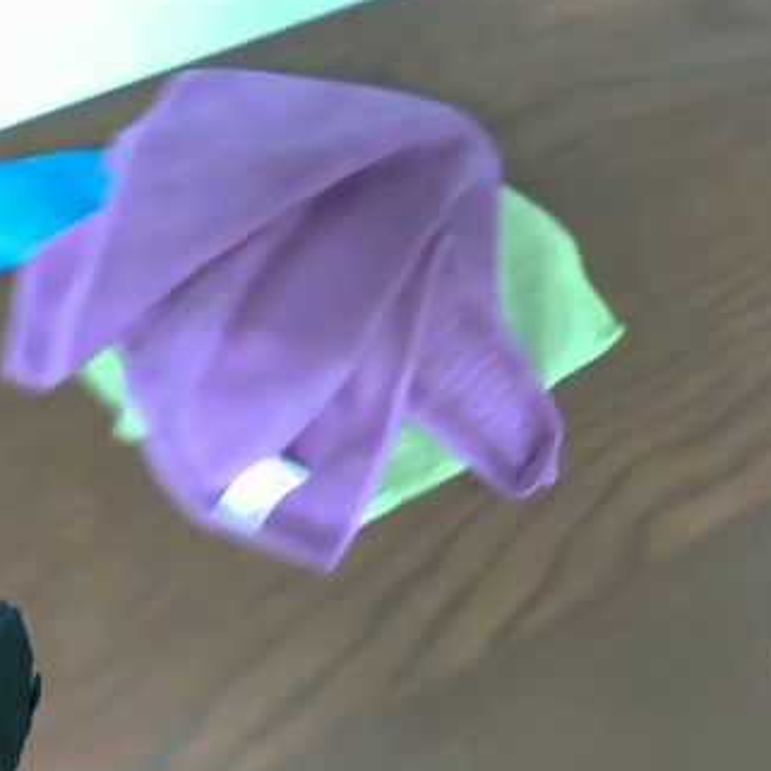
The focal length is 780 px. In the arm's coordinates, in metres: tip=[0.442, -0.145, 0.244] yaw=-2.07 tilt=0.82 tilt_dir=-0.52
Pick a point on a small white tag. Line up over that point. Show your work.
Small white tag: at (260, 488)
Where the gripper would land: (379, 688)
Gap right in the picture: about -0.051 m
Gap up in the picture: about 0.076 m
Picture right, in the arm's axes = (cos(yaw), sin(yaw)) = (cos(-2.07), sin(-2.07)) = (-0.479, -0.878)
Picture up, in the arm's axes = (-sin(yaw), cos(yaw)) = (0.878, -0.479)
Move = gap right * picture right + gap up * picture up = -0.051 * (-0.479, -0.878) + 0.076 * (0.878, -0.479) = (0.091, 0.008) m
New position = tip + move = (0.442, -0.145) + (0.091, 0.008) = (0.533, -0.137) m
Length of the move = sqrt(0.091^2 + 0.008^2) = 0.091 m
Lined up before the move (within 0.02 m)? 0.091 >= 0.02, so no
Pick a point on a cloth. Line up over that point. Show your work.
Cloth: at (275, 267)
Where the gripper would land: (379, 688)
Gap right in the picture: about -0.044 m
Gap up in the picture: about 0.155 m
Picture right, in the arm's axes = (cos(yaw), sin(yaw)) = (cos(-2.07), sin(-2.07)) = (-0.479, -0.878)
Picture up, in the arm's axes = (-sin(yaw), cos(yaw)) = (0.878, -0.479)
Move = gap right * picture right + gap up * picture up = -0.044 * (-0.479, -0.878) + 0.155 * (0.878, -0.479) = (0.157, -0.036) m
New position = tip + move = (0.442, -0.145) + (0.157, -0.036) = (0.599, -0.181) m
Length of the move = sqrt(0.157^2 + (-0.036)^2) = 0.161 m
Lined up before the move (within 0.02 m)? 0.161 >= 0.02, so no
